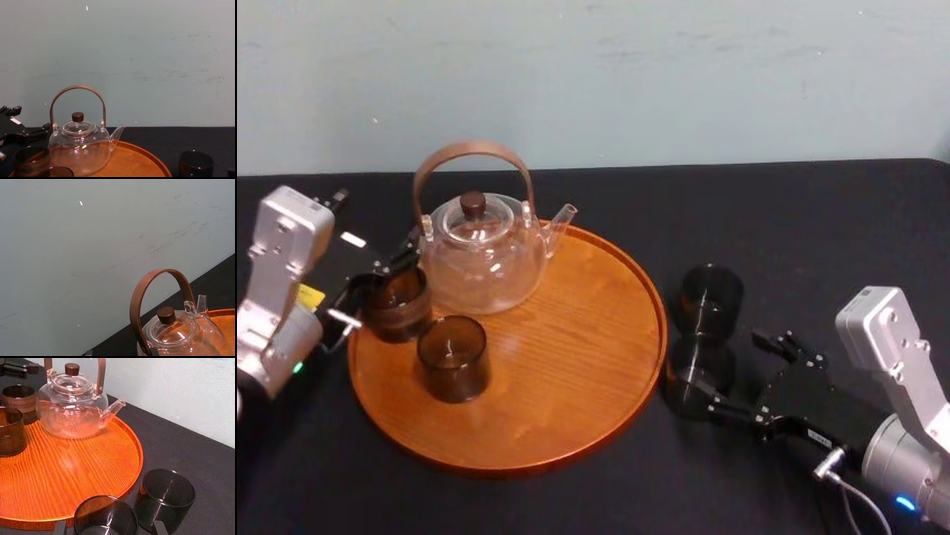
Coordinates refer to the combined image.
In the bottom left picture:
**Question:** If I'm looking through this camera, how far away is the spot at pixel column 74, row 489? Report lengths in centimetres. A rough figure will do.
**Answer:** Estimated at 30 cm.

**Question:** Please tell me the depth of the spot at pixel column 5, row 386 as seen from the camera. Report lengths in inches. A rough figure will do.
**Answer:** Somewhere near 22 in.

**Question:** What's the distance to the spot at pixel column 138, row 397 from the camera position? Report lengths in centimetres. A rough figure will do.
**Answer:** Estimated at 58 cm.

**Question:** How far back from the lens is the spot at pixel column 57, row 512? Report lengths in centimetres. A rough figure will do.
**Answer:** The spot at pixel column 57, row 512 sits about 26 cm away.

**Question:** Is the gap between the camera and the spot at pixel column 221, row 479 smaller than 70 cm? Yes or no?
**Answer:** yes

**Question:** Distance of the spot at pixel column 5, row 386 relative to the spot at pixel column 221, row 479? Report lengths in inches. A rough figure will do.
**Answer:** Estimated: 22 in.

